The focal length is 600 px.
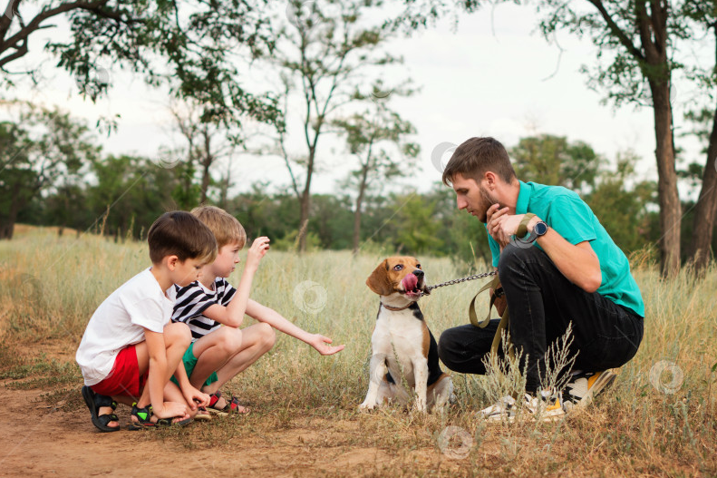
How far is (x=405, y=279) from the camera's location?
12.5ft

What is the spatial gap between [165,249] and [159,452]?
111 cm

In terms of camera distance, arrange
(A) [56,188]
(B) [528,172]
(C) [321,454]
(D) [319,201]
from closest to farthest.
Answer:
1. (C) [321,454]
2. (B) [528,172]
3. (A) [56,188]
4. (D) [319,201]

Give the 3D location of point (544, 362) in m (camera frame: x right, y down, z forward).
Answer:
(1.04, 0.69, 3.38)

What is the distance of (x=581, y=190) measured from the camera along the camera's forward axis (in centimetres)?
2783

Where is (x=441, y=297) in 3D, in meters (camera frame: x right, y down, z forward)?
(0.97, 0.68, 7.04)

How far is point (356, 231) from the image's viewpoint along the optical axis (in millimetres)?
27158

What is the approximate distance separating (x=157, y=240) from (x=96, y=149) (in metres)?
40.5

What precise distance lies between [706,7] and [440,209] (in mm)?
40713

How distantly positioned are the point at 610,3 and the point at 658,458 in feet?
32.4

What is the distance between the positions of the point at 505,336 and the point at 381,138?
23.7 m

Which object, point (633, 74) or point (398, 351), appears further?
point (633, 74)

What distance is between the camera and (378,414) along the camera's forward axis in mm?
3624

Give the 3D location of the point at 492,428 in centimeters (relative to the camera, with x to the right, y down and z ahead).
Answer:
(71, 101, 321)

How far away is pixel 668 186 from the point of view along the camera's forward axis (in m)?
10.1

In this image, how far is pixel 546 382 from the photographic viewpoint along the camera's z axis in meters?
3.34

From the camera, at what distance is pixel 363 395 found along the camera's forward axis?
4273 millimetres

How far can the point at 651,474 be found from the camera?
2683 mm

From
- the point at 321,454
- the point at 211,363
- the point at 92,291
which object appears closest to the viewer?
the point at 321,454

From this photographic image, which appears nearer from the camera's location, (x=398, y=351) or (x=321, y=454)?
(x=321, y=454)

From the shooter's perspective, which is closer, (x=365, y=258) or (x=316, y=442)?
(x=316, y=442)

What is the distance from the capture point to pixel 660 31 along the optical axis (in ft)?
33.3

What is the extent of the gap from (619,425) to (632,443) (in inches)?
10.2
